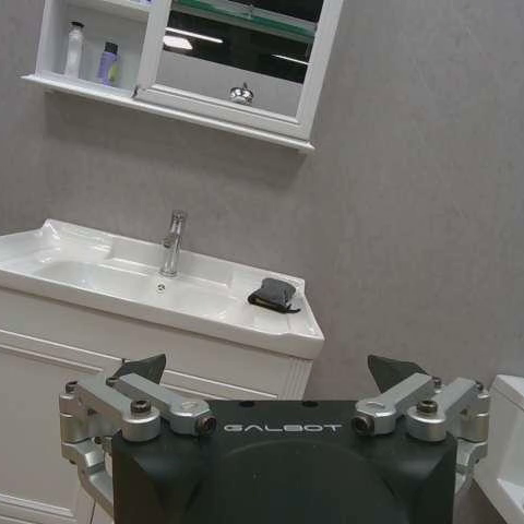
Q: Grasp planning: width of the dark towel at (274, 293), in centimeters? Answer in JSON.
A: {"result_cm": 12.1}
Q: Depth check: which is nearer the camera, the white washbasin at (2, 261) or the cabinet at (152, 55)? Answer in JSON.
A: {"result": "white washbasin"}
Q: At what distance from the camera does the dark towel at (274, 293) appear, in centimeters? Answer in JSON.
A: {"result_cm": 118.3}
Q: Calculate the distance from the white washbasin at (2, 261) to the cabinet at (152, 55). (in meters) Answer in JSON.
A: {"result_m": 0.643}
